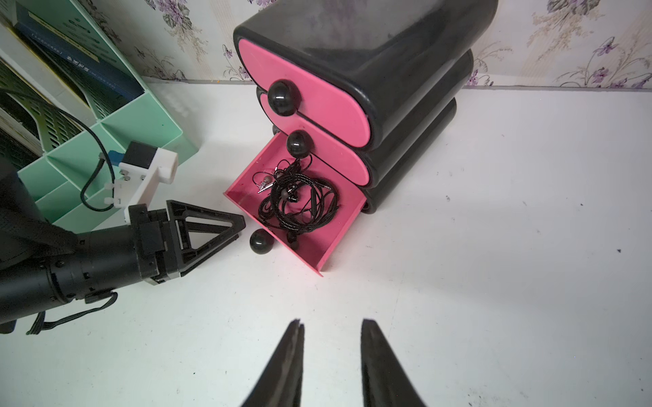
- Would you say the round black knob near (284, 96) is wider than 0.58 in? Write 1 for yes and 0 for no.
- 1
